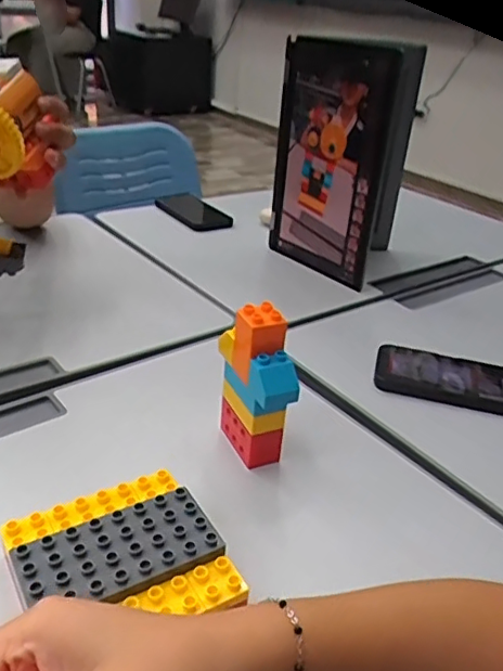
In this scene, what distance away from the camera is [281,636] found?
263mm

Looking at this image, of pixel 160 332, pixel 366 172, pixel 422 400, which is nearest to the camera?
pixel 422 400

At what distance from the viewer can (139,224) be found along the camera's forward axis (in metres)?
1.063

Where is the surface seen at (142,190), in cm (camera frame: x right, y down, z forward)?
(-25.9, -34.4, 146.1)

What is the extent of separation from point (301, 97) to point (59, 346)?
46.4 centimetres

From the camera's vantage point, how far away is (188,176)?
1.528 metres

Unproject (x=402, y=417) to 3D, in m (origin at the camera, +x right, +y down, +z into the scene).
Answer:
(0.165, 0.090, 0.656)

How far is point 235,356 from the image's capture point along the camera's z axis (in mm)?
517

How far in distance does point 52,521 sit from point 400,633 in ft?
0.827

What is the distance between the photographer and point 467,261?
2.906 feet

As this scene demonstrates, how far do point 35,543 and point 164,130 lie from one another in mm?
1250

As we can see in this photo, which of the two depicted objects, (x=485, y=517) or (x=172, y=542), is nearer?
(x=172, y=542)

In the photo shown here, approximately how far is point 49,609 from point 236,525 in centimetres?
24.0

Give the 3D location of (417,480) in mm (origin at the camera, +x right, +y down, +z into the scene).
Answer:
(146, 128, 526)

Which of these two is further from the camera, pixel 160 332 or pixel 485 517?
pixel 160 332

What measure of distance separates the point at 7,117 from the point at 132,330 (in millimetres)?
261

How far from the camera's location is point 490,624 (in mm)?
307

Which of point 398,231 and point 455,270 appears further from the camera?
point 398,231

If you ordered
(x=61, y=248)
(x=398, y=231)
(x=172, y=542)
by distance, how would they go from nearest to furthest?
(x=172, y=542)
(x=61, y=248)
(x=398, y=231)

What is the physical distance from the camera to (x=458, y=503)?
0.501m

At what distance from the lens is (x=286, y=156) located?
2.955 feet

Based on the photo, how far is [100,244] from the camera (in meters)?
0.937

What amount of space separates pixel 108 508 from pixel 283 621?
0.205 meters
